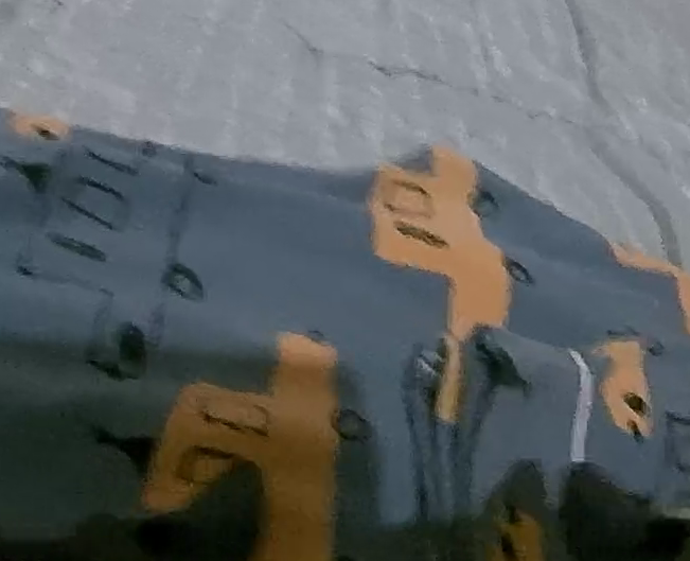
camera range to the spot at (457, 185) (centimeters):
26
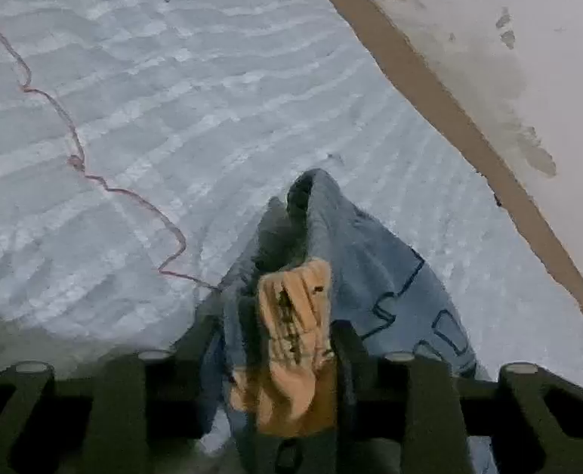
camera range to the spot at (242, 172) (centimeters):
22
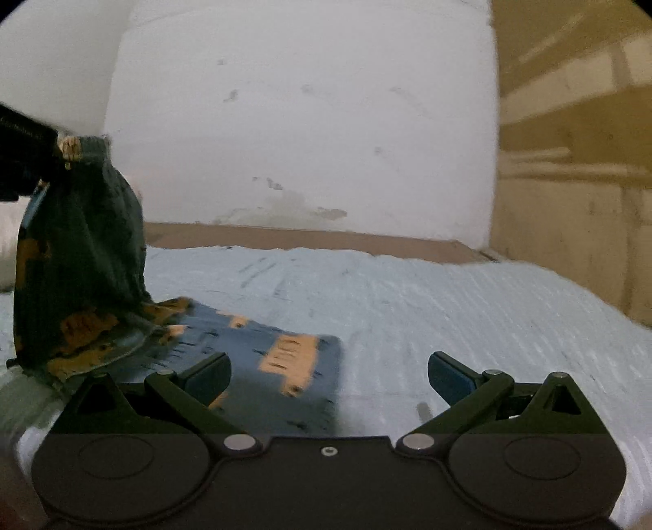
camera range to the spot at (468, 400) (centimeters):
7
